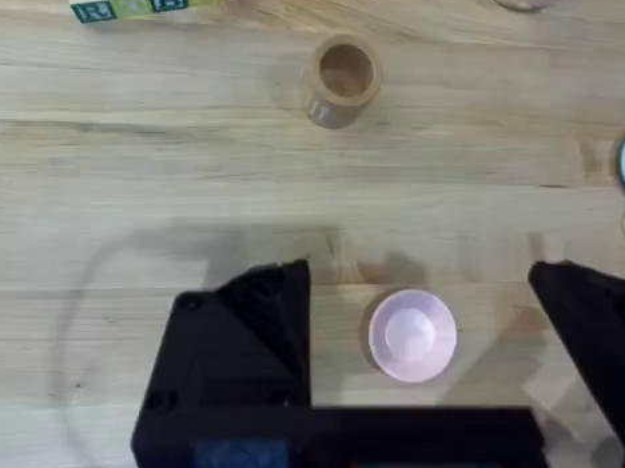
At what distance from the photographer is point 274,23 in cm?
43.7

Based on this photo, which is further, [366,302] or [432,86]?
[432,86]

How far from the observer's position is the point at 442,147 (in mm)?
453

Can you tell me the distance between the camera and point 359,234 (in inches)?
17.04

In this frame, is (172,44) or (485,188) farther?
(485,188)

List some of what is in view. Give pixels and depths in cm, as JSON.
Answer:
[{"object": "container", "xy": [343, 74], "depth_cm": 41.8}, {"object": "pink plate", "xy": [413, 335], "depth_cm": 42.7}]

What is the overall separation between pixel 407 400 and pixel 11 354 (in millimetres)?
327

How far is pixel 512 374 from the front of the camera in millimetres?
444

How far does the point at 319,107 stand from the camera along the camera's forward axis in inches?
15.75

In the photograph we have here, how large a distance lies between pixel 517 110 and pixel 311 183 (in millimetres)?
215

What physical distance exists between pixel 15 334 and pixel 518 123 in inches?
18.78

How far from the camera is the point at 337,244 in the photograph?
1.406 ft

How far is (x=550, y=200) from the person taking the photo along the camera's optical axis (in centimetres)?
46.7

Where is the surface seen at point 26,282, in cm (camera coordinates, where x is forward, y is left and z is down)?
(38.4, 22.7, 3.8)

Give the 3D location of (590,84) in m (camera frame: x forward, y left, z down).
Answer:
(0.486, -0.277, -0.149)

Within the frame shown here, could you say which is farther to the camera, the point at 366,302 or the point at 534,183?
the point at 534,183

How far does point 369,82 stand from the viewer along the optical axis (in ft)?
1.293

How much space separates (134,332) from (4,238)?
126 millimetres
